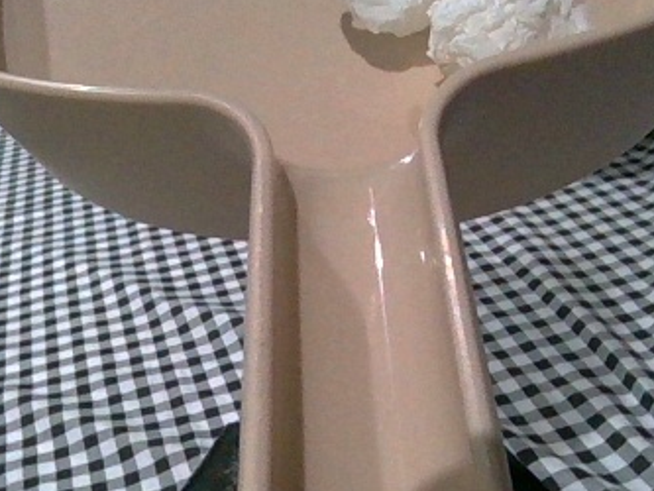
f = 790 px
Give me the depth of the beige plastic dustpan at [154, 22]. [centimetres]
About 23.2 centimeters.
Looking at this photo, what's the depth of the point at [450, 40] in centimetres?
About 20.5 centimeters.
Quick sanity check: the point at [264, 22] more than 37 centimeters out from the camera? Return a boolean.
False
I need to know which of the point at [36, 283] and the point at [517, 167] is farther from the camera.
The point at [36, 283].
